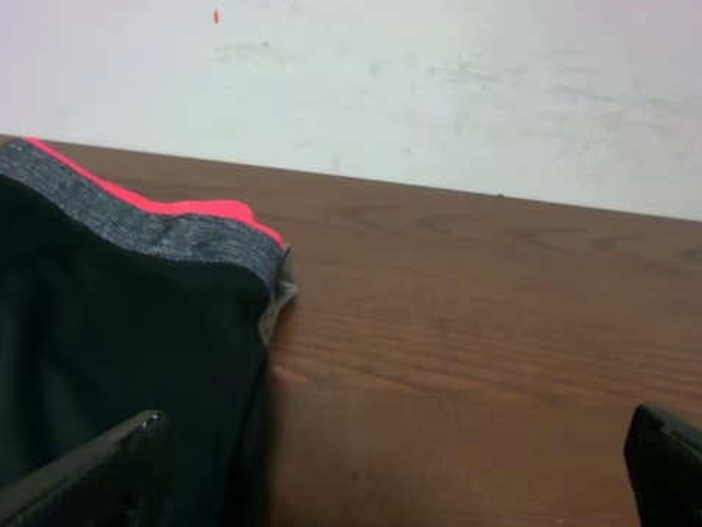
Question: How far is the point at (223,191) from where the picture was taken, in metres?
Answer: It's roughly 0.545 m from the lens.

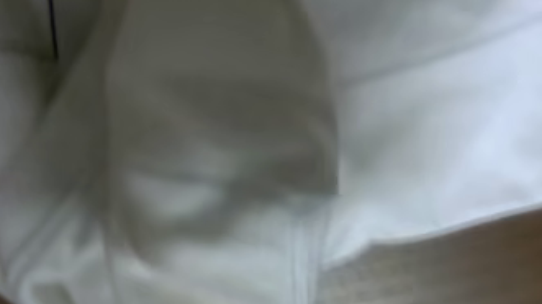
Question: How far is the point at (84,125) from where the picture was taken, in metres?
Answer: It's roughly 0.139 m from the lens.

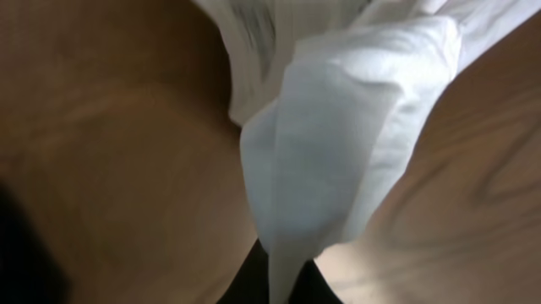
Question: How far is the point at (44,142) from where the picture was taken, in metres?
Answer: It's roughly 0.252 m from the lens.

